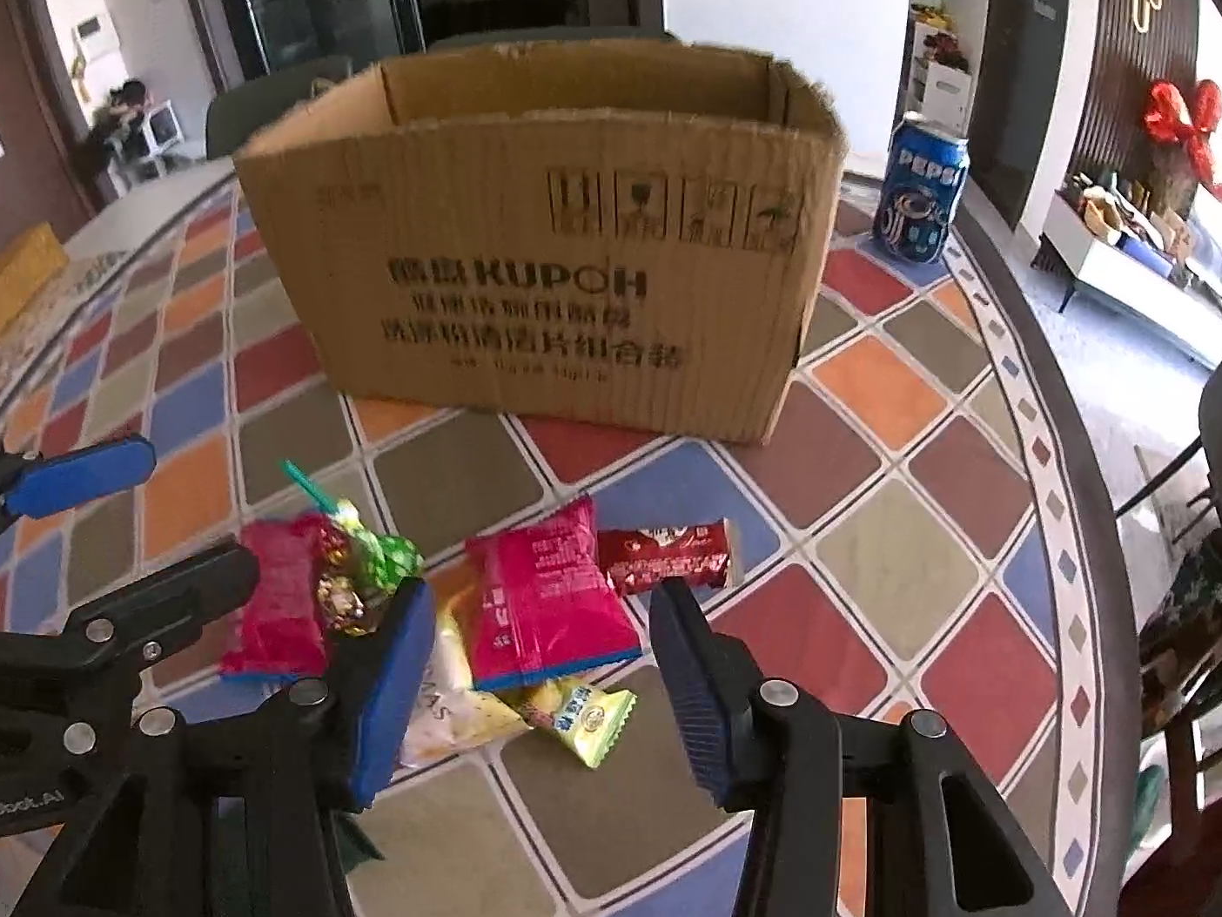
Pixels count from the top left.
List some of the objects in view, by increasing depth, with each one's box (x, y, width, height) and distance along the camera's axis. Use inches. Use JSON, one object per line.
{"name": "yellow green candy wrapper", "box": [507, 678, 129, 91], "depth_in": 6.5}
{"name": "cardboard box", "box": [236, 41, 611, 400], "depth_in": 6.5}
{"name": "pink snack packet", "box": [457, 496, 185, 195], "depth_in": 6.8}
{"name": "red candy bar", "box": [598, 520, 133, 77], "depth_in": 7.6}
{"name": "green lollipop", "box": [282, 460, 141, 137], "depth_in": 7.9}
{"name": "blue pepsi can", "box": [873, 112, 97, 151], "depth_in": 10.5}
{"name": "dark chair", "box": [205, 55, 147, 104], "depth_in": 29.9}

